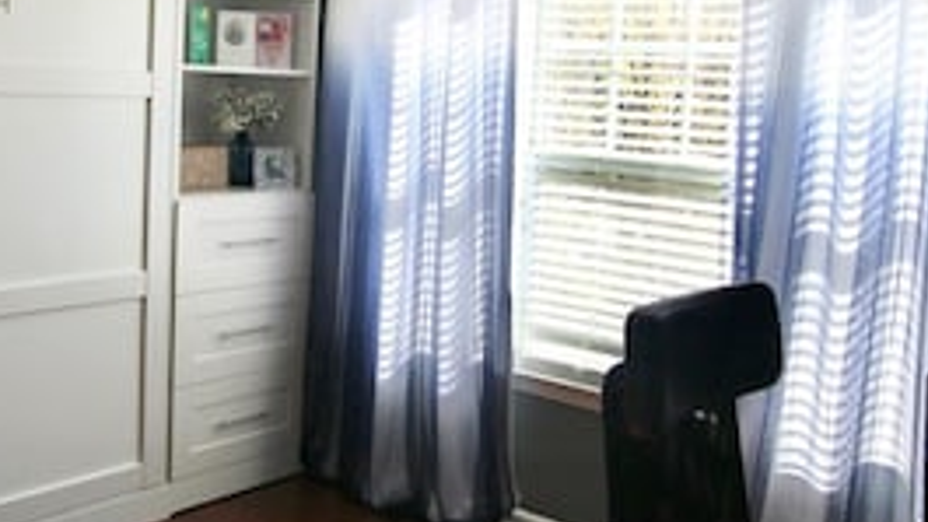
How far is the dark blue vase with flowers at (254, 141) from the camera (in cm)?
407.8
